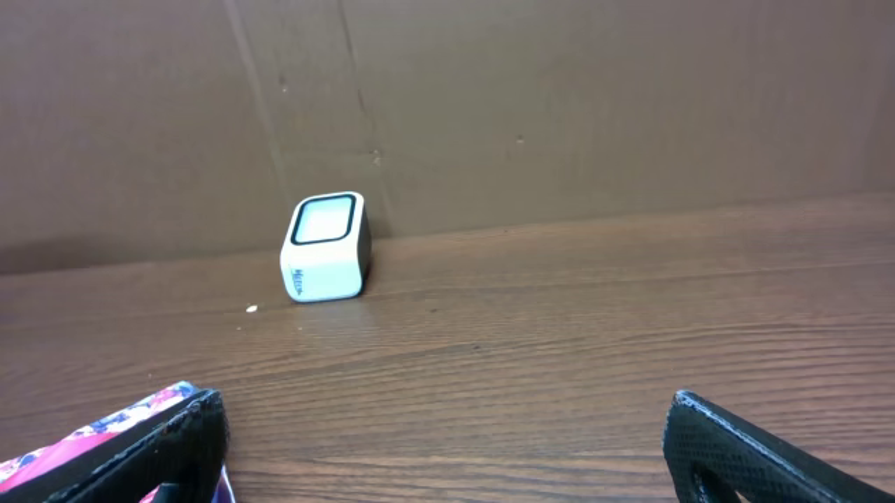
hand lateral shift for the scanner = Left: 13.4cm
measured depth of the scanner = 50.5cm
